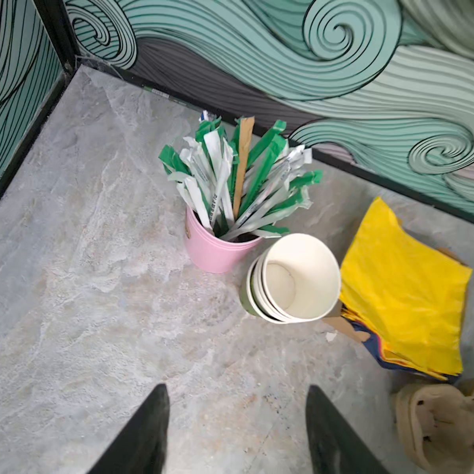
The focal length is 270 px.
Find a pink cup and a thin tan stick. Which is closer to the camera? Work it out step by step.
Pink cup: pixel (214, 254), depth: about 33.6 cm
Thin tan stick: pixel (246, 124), depth: about 25.7 cm
Depths: 25.7 < 33.6
Answer: thin tan stick
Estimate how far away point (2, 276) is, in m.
0.372
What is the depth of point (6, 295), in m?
0.367
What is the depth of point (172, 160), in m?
0.246
